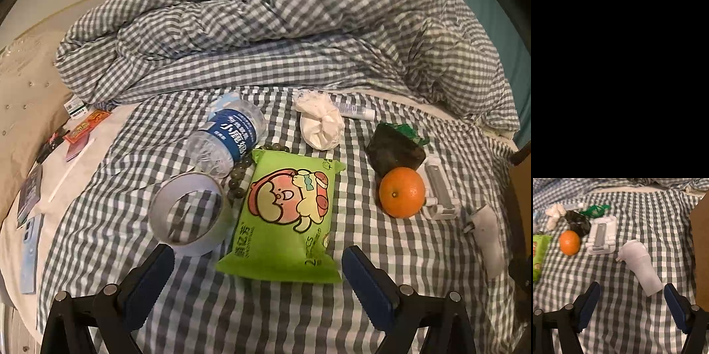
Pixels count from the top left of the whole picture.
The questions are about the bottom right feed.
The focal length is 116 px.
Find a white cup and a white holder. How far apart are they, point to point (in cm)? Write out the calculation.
White cup: at (640, 265), depth: about 19.3 cm
White holder: at (602, 235), depth: about 24.1 cm
Offset across the image: about 9.7 cm
Depth offset = 24.1 - 19.3 = 4.8 cm
Distance = sqrt(offset across the image^2 + depth offset^2) = sqrt(9.7^2 + 4.8^2) = 10.8 cm
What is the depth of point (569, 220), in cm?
24.6
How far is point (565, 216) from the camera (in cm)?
24.8
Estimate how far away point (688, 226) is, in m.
0.26
